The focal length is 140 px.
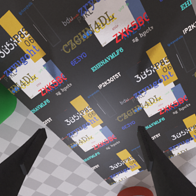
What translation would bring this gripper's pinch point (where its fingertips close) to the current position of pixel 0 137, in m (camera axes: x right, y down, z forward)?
(-0.127, 0.028, 0.096)

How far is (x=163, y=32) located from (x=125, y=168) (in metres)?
0.161

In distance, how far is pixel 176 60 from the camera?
0.121 m

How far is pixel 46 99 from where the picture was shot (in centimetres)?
14.4

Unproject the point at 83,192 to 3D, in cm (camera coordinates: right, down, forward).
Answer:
(-2.4, 16.3, 24.7)

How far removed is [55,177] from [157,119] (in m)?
0.189

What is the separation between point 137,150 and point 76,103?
93 mm

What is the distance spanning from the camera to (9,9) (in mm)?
112

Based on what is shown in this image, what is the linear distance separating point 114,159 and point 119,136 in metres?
0.036

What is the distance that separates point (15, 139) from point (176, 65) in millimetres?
217

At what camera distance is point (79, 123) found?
15.4cm

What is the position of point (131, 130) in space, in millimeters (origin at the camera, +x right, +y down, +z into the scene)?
(37, 36, 155)

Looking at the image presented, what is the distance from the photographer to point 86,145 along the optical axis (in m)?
0.167

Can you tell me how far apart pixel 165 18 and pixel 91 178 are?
0.237 meters

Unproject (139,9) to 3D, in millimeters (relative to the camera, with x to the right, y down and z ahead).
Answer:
(32, -68, 107)

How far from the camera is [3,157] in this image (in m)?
0.218

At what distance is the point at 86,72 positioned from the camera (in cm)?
13.0

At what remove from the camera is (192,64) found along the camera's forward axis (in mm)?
122

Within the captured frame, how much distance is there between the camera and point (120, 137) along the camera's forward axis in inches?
6.30
